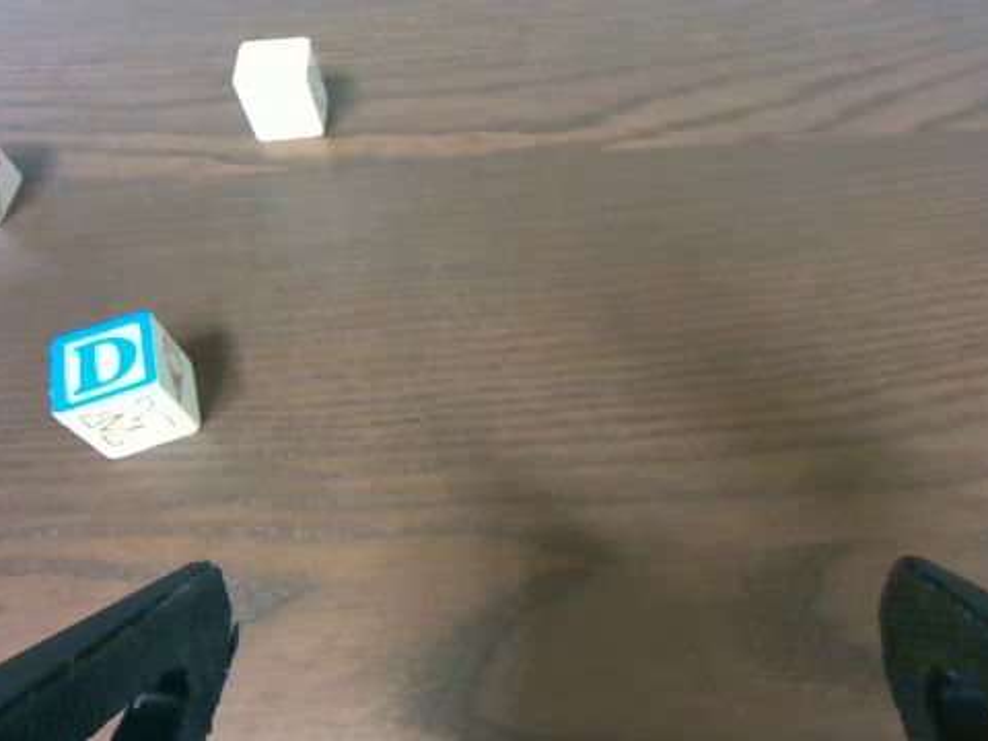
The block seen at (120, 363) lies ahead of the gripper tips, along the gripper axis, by 10.6 centimetres.
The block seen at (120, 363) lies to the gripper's left.
